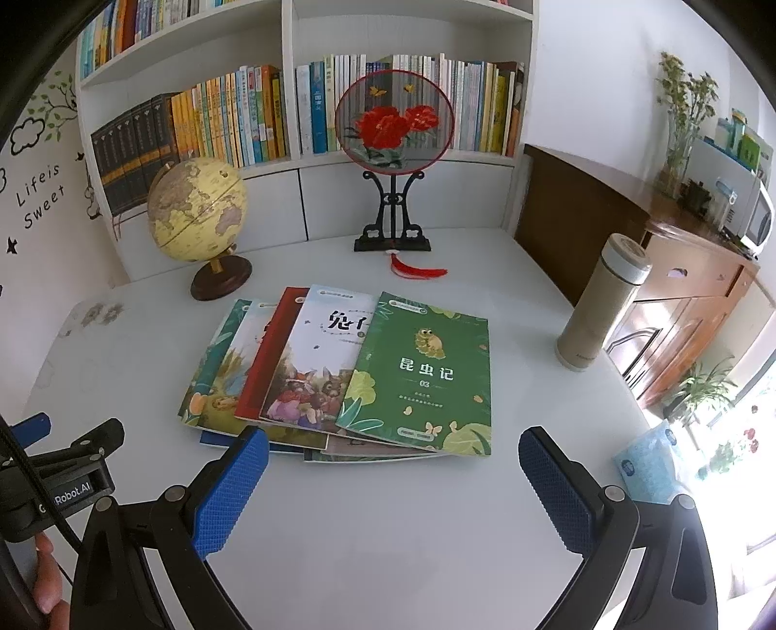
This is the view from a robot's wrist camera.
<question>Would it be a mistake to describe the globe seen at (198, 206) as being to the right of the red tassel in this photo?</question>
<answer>yes</answer>
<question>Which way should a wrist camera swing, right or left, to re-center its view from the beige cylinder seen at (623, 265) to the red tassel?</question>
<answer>left</answer>
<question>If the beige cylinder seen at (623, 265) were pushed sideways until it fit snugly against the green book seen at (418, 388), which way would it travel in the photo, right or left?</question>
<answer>left</answer>
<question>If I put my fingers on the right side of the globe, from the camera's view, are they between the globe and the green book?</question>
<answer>yes</answer>
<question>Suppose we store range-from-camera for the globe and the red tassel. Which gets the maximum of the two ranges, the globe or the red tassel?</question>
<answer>the red tassel</answer>
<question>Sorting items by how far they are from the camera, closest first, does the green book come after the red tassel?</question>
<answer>no</answer>
